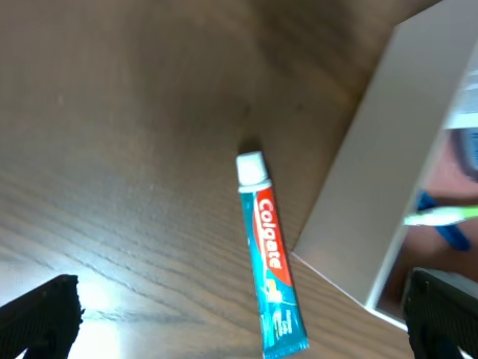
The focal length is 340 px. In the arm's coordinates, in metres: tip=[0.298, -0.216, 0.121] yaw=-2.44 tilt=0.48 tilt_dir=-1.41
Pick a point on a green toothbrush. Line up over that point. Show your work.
Green toothbrush: pixel (447, 216)
Where the gripper would land: (181, 212)
Offset right in the picture ≈ 0.194 m
Offset up in the picture ≈ -0.006 m
Picture right, in the arm's axes = (cos(yaw), sin(yaw)) = (cos(-2.44), sin(-2.44)) = (-0.764, -0.645)
Picture up, in the arm's axes = (-sin(yaw), cos(yaw)) = (0.645, -0.764)
Move = offset right × picture right + offset up × picture up = 0.194 × (-0.764, -0.645) + (-0.006) × (0.645, -0.764) = (-0.152, -0.121) m
Target = tip + move = (0.298, -0.216) + (-0.152, -0.121) = (0.146, -0.337) m
Length of the move = √((-0.152)² + (-0.121)²) = 0.194 m
Lined up to begin with (within 0.02 m)? 0.194 ≥ 0.02, so no
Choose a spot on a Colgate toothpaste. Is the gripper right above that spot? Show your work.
Colgate toothpaste: pixel (281, 327)
Where the gripper would land: (181, 212)
Offset right in the picture ≈ 0.064 m
Offset up in the picture ≈ -0.076 m
Picture right, in the arm's axes = (cos(yaw), sin(yaw)) = (cos(-2.44), sin(-2.44)) = (-0.764, -0.645)
Picture up, in the arm's axes = (-sin(yaw), cos(yaw)) = (0.645, -0.764)
Move = offset right × picture right + offset up × picture up = 0.064 × (-0.764, -0.645) + (-0.076) × (0.645, -0.764) = (-0.098, 0.017) m
Target = tip + move = (0.298, -0.216) + (-0.098, 0.017) = (0.200, -0.199) m
Length of the move = √((-0.098)² + 0.017²) = 0.099 m
Lined up (within 0.02 m)? 0.099 ≥ 0.02, so no
